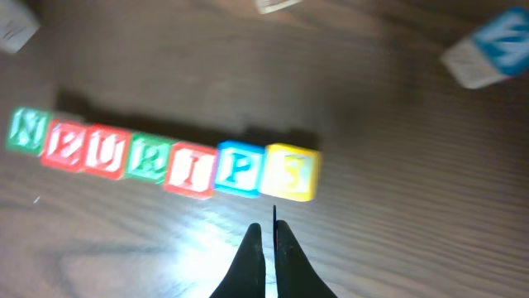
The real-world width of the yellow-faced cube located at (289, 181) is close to 3.1 centimetres.
